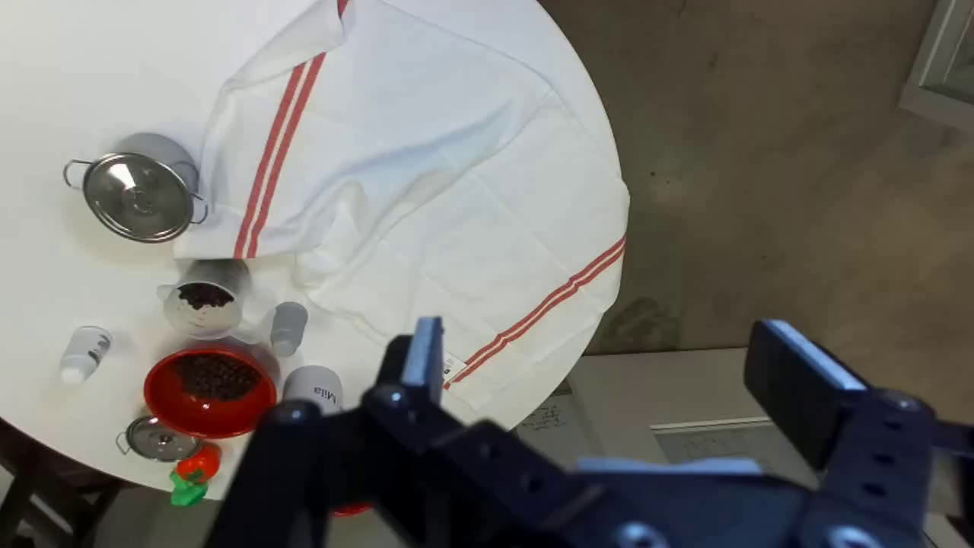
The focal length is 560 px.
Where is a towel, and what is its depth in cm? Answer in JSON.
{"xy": [407, 166], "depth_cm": 66.1}
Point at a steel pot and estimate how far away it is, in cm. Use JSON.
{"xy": [140, 181], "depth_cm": 56.4}
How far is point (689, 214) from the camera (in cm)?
169.9
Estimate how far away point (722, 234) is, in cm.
176.4
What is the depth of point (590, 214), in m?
0.751
